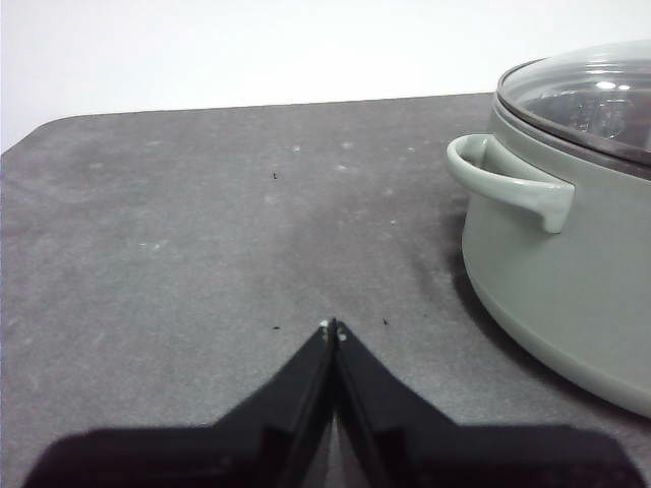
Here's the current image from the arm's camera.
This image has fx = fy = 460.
Looking at the spot at pixel (151, 205) and the spot at pixel (296, 145), the camera sits closer to the spot at pixel (151, 205).
In this photo, of the spot at pixel (400, 260) and the spot at pixel (114, 352), the more distant one is the spot at pixel (400, 260).
The spot at pixel (151, 205) lies at a distance from the spot at pixel (390, 161) of about 267 mm.
Given the spot at pixel (390, 161) and the spot at pixel (261, 236), the farther one from the lens is the spot at pixel (390, 161).
The range from the camera to the spot at pixel (598, 67) is 321 mm.
The segment joining the spot at pixel (296, 145) and the spot at pixel (114, 352) has a length of 366 mm.
